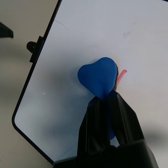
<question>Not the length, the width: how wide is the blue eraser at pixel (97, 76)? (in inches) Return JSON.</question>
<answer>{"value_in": 1.2}</answer>
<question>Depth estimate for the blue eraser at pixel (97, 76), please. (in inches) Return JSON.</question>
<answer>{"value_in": 5.0}</answer>
